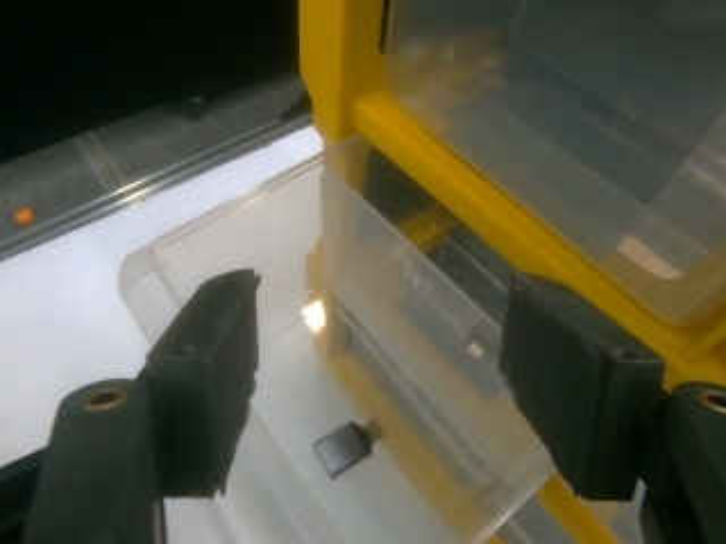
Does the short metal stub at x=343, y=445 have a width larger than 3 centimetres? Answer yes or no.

no

